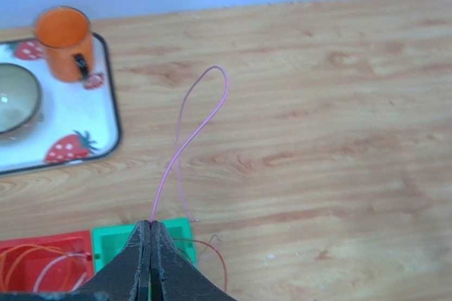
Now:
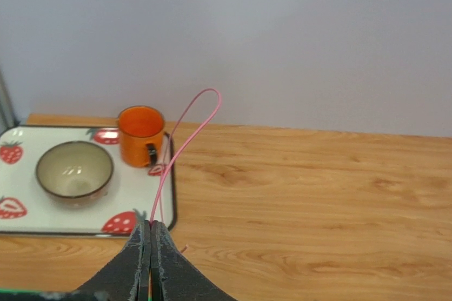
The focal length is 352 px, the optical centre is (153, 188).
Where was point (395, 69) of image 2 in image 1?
out of view
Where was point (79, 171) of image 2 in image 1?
[4, 99]
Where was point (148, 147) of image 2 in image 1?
[75, 58]
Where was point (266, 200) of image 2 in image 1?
[215, 97]
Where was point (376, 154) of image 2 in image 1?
[330, 24]
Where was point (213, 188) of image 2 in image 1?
[158, 92]
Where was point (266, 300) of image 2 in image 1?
[223, 203]
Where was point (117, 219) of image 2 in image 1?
[58, 146]
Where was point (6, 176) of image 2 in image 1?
out of view
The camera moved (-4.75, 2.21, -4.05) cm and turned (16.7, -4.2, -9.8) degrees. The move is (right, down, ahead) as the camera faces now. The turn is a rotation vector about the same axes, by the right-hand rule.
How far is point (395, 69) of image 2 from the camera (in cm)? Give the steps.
Match in image 1: out of view, so can't triangulate
Depth by eye ≈ 65.7 cm
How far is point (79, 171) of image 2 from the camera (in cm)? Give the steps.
Match in image 1: (4, 99)
Lens distortion: small
With the camera's turn undone = (4, 99) rotated by (-16.7, 4.2, 9.8) degrees = (46, 184)
Shift in x = 46 - 79 = -33 px
Pixels from centre = 46 - 153 = -107 px
Depth = (focal length · move right - pixels from centre · move ahead) / shift = (352 · (-4.75) - (-107) · (-4.05)) / (-33) = (-1672 - 433.35) / (-33) = -2105.35 / (-33) = 63.8 cm
